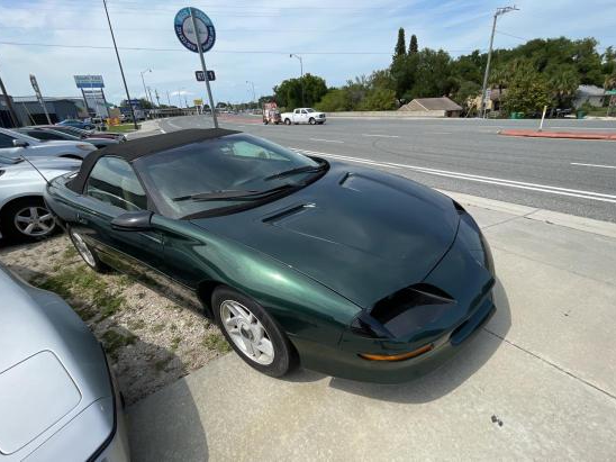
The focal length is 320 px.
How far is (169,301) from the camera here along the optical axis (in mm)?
2920

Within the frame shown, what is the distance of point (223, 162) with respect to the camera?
2628 millimetres

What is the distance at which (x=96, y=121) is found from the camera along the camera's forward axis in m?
53.8

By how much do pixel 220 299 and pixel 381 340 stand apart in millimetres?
1005

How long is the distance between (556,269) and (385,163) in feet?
19.2

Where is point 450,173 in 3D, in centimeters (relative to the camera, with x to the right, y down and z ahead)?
(300, -121, 670)

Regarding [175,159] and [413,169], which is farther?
[413,169]

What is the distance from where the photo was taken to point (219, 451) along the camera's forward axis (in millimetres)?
1590

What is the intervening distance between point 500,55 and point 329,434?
8858 centimetres

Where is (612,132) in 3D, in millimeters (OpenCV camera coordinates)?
(11484, -3736, 11842)

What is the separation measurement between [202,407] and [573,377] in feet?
6.75

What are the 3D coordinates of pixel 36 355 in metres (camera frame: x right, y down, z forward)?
(-1.10, 0.51, 1.34)

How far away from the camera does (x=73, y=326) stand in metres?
1.63

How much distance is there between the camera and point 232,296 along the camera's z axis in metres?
1.85

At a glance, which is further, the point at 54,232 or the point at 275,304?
the point at 54,232

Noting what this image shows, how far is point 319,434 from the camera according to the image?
63.4 inches

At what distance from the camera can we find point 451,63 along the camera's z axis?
64.7 meters

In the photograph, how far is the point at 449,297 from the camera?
5.30 ft

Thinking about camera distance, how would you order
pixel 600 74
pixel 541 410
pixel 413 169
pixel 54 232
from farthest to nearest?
pixel 600 74, pixel 413 169, pixel 54 232, pixel 541 410

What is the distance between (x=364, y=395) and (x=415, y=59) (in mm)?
74098

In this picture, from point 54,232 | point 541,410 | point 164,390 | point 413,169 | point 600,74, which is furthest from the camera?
point 600,74

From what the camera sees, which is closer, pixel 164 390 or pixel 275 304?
pixel 275 304

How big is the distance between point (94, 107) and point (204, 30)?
8513 cm
